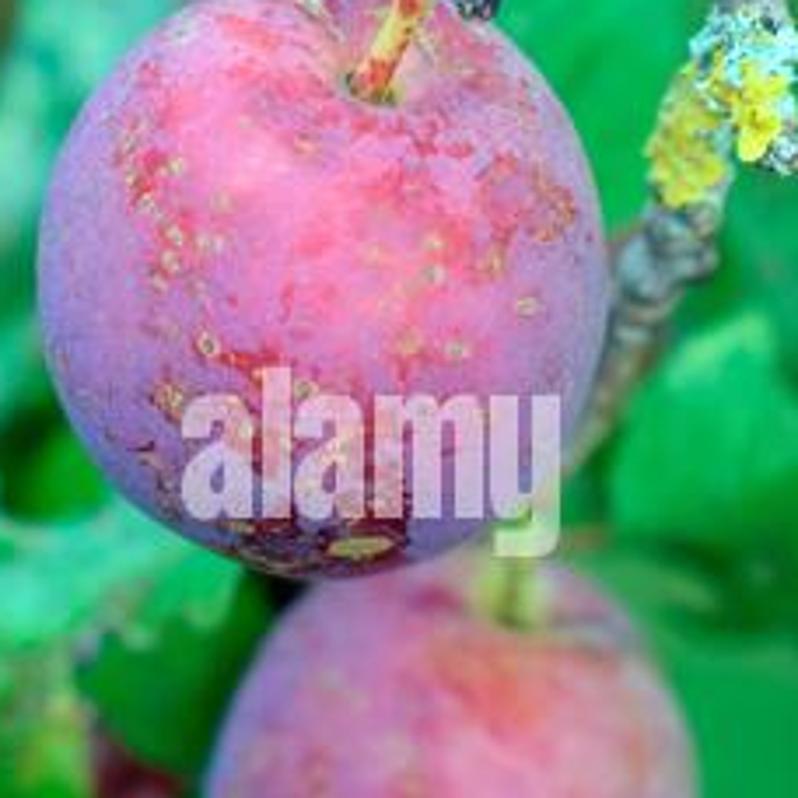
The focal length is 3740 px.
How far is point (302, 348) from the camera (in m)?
0.27
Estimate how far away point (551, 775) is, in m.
0.38
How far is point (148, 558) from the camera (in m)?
0.38
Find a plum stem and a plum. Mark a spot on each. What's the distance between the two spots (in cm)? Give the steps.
Plum stem: pixel (414, 1), depth ~ 26.3 cm
Plum: pixel (320, 274), depth ~ 26.4 cm
Offset across the image ~ 2.0 cm
Depth offset = 26.4 - 26.3 = 0.1 cm
Straight-line distance = sqrt(offset across the image**2 + depth offset**2) = sqrt(2.0**2 + 0.1**2) = 2.0 cm
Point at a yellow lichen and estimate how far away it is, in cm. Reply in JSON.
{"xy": [722, 106], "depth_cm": 28.5}
